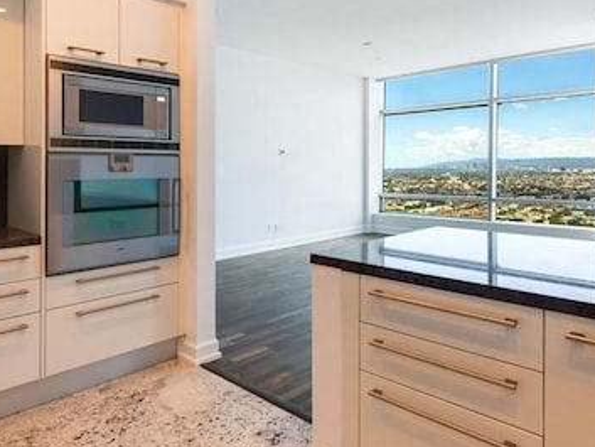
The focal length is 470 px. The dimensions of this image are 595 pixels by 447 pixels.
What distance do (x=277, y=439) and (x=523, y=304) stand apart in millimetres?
1392

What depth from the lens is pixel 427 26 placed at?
5396 millimetres

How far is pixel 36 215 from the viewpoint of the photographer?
250 centimetres

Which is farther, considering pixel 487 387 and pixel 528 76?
pixel 528 76

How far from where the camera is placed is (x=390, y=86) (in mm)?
8617

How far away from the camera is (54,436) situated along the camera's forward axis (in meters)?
2.20

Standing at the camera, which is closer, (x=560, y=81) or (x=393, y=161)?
(x=560, y=81)

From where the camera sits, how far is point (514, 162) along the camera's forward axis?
7176mm

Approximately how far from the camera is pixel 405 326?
150cm

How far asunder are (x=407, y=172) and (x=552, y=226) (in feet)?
8.49

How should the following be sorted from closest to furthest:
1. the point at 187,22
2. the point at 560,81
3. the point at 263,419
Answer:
the point at 263,419 < the point at 187,22 < the point at 560,81

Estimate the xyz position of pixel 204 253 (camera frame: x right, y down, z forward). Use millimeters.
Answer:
(-579, 189, 2988)

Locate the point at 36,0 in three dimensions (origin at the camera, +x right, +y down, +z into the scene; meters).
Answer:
(-1.34, -1.14, 2.45)

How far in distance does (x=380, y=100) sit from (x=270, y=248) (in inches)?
145

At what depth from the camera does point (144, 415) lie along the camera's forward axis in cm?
238

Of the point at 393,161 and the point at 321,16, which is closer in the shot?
the point at 321,16

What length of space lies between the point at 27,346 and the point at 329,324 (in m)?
1.62

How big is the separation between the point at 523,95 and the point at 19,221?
267 inches

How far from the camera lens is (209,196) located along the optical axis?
2993 mm

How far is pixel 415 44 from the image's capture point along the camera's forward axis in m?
6.18

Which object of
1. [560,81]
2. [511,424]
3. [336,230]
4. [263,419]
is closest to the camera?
[511,424]

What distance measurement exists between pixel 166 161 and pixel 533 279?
7.07 ft

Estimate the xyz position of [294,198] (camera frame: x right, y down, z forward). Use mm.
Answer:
(-46, -399, 7397)
